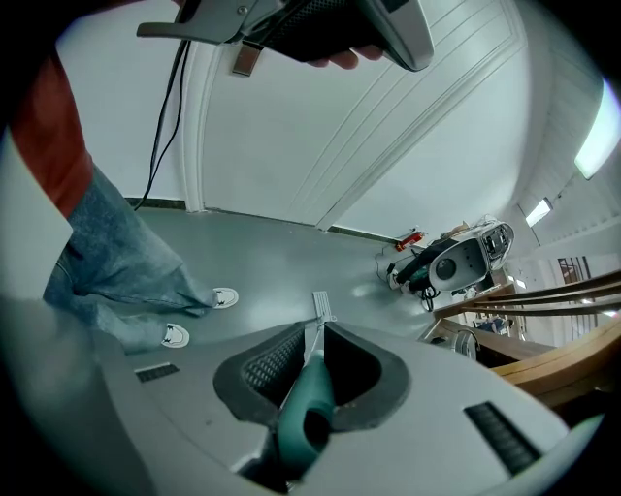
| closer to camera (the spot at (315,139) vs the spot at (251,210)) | The spot at (315,139) |
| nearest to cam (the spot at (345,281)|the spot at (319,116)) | The spot at (319,116) |
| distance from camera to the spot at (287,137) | 27.3 inches |
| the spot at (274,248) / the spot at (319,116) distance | 38.3 inches |
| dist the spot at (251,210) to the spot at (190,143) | 26.8 inches |
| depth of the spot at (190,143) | 21.7 inches |
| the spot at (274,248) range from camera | 47.2 inches |
